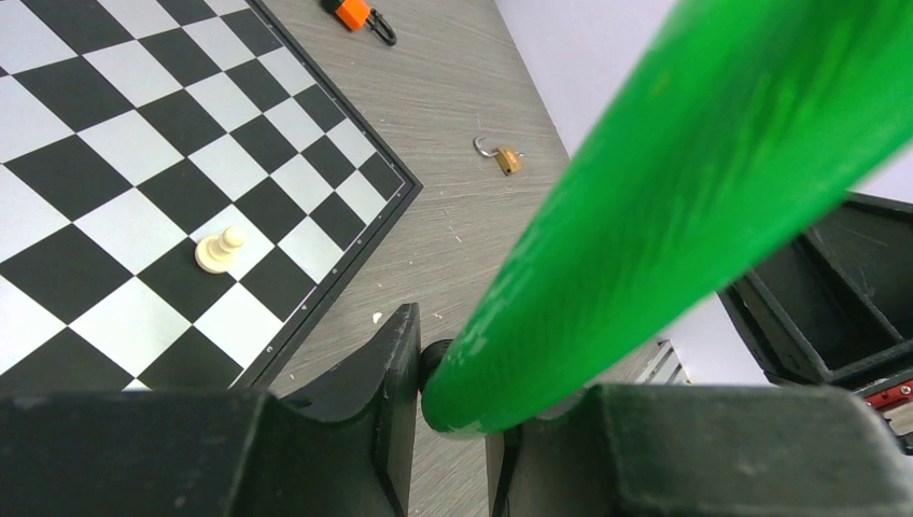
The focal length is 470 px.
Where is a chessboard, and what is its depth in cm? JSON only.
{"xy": [185, 134], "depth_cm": 27.5}
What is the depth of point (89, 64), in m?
0.251
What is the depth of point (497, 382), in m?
0.064
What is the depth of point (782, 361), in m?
0.149
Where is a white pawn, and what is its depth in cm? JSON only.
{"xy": [216, 248], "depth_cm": 24.9}
